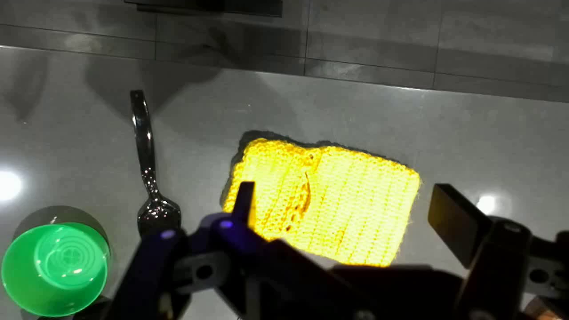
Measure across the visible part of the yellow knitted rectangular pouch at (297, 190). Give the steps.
Actual span ≈ 27.4 cm
Edge pixels: (233, 171), (406, 223)
Span in pixels = √((406 - 233)² + (223 - 171)²) = 181 px
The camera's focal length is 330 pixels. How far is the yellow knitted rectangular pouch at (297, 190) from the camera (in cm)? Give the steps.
Depth = focal length × actual span / span in pixels = 330 × 27.4 / 181 = 50.0 cm
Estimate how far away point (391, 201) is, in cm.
48.8
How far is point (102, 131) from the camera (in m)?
0.435
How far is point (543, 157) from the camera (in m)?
0.542
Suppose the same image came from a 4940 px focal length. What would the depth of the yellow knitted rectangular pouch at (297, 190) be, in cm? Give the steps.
Depth = focal length × actual span / span in pixels = 4940 × 27.4 / 181 = 747.8 cm
